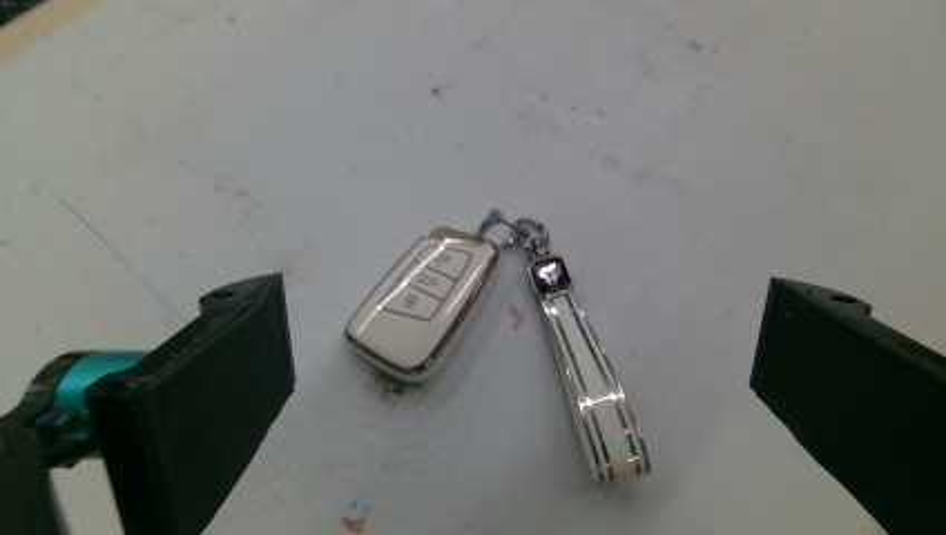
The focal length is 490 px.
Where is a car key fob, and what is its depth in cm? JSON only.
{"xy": [402, 331], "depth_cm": 18.7}
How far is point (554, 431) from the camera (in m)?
0.183
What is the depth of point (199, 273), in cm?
22.5
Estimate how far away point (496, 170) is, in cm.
23.9
